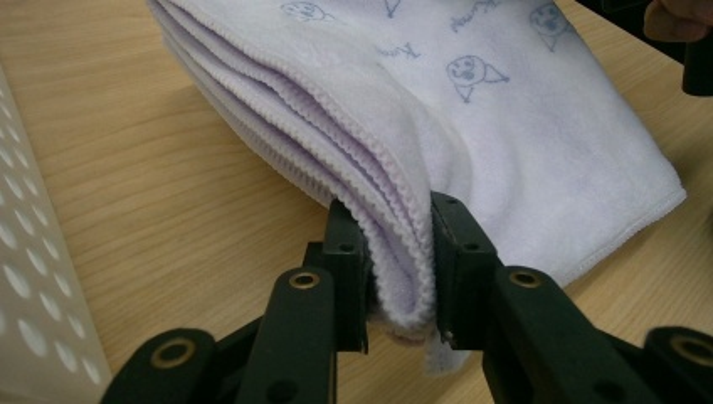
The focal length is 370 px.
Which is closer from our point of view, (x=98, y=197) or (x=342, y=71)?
(x=342, y=71)

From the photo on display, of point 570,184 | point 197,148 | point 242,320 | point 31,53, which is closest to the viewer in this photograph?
point 242,320

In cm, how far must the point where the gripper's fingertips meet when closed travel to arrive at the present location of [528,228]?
6.1

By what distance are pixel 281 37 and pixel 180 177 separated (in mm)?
86

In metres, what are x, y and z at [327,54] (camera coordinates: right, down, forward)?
(-0.010, -0.050, 0.124)

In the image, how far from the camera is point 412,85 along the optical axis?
157 millimetres

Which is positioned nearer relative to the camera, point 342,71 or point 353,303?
point 353,303

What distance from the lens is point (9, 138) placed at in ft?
0.440

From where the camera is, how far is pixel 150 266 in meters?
0.144

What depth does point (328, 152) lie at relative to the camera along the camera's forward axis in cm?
9.3

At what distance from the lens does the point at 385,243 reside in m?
0.091

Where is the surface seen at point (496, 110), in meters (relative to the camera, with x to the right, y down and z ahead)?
(0.064, -0.042, 0.166)

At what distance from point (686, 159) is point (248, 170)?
273mm

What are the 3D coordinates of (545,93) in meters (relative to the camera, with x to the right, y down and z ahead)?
(0.090, -0.052, 0.174)

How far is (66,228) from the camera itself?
147mm

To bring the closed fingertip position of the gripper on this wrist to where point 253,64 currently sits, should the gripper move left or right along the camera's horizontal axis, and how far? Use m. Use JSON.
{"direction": "left", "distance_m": 0.040}

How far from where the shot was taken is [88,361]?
106 millimetres

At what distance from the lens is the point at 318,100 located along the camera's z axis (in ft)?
0.319

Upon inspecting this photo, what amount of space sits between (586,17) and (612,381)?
15.31 inches

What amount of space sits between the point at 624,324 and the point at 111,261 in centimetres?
21.7

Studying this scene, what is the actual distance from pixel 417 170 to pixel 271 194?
92 mm

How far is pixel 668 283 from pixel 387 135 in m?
0.171

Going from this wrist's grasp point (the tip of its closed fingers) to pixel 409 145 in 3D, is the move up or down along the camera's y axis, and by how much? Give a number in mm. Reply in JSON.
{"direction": "up", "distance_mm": 23}

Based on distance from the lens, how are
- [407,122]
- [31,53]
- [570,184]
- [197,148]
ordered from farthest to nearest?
1. [31,53]
2. [197,148]
3. [570,184]
4. [407,122]

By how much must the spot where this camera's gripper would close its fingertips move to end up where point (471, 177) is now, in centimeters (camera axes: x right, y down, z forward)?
(3.4, -1.7, 2.4)

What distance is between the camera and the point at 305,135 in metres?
0.095
